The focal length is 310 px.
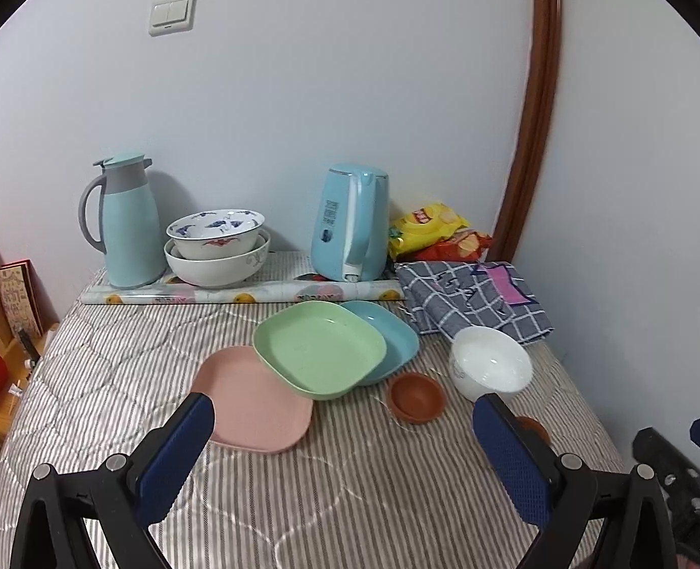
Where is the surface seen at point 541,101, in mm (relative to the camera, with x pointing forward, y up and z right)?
(546, 449, 459)

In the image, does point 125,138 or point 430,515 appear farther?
point 125,138

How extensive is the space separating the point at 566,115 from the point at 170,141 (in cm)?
85.3

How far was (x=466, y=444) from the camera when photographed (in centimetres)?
32.1

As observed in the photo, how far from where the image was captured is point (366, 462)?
0.964 feet

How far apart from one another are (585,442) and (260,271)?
2.107 ft

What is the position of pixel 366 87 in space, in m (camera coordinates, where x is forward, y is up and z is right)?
(0.533, 0.397, 0.034)

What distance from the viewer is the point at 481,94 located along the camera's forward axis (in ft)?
1.88

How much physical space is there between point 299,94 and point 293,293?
0.39 meters

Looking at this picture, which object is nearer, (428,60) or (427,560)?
(427,560)

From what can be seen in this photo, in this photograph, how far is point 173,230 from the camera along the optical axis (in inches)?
19.43

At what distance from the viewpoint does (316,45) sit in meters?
0.47

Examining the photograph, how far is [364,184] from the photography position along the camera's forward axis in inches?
17.80

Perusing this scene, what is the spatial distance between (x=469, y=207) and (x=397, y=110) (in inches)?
11.98

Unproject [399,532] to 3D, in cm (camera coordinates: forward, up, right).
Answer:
(22.7, -23.7, 4.9)

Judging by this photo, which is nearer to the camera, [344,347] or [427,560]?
[427,560]

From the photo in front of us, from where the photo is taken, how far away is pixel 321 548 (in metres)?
0.21

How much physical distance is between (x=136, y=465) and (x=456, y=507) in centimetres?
31.5

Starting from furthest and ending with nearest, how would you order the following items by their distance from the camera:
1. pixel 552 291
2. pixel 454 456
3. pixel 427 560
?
1. pixel 552 291
2. pixel 454 456
3. pixel 427 560

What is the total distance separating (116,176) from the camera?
0.39m

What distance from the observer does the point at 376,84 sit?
1.751 ft

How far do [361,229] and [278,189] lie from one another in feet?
0.81

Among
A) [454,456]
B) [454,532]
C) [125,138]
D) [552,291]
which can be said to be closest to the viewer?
[454,532]
